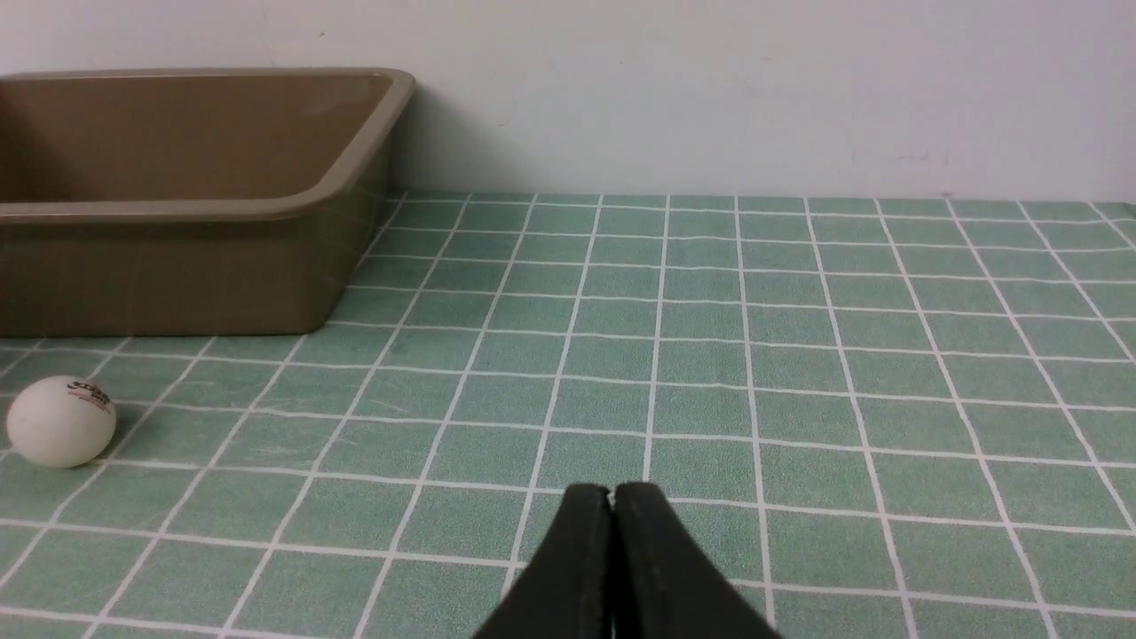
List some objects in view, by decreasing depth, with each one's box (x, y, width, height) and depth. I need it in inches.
1. brown plastic bin: [0, 68, 414, 269], 15.7 in
2. white ball: [6, 375, 110, 93], 13.5 in

